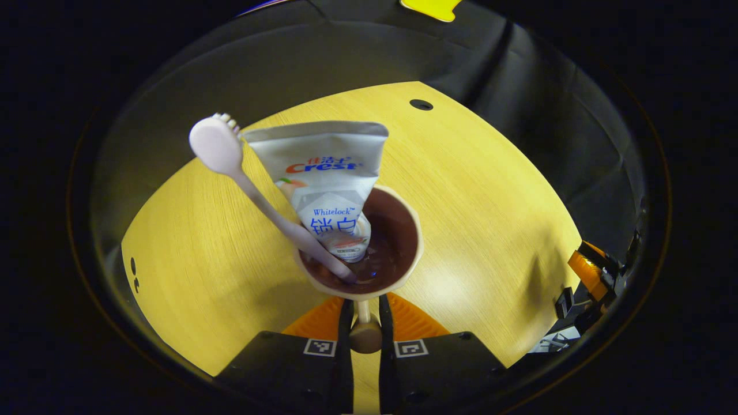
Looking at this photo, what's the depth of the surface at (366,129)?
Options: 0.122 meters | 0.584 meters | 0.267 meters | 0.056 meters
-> 0.056 meters
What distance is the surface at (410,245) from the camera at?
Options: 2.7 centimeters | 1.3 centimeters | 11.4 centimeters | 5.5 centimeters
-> 11.4 centimeters
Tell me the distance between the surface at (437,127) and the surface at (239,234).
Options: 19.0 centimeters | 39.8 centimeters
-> 39.8 centimeters
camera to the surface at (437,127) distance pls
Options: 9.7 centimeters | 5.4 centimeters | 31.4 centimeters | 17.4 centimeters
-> 31.4 centimeters
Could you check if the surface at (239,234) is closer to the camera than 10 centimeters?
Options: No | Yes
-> No
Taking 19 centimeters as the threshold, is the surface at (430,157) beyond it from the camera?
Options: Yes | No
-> Yes
